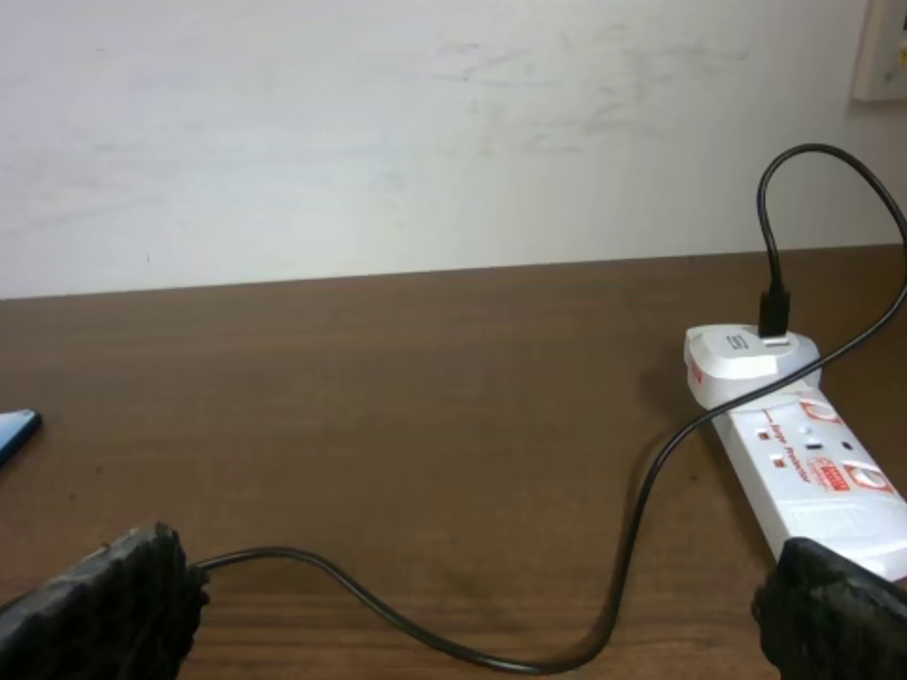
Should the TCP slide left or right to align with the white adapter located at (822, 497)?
right
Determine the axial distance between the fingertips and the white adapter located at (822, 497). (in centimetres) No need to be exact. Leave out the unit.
16
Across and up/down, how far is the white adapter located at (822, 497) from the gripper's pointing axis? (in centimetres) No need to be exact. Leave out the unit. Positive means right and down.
[16, 12]
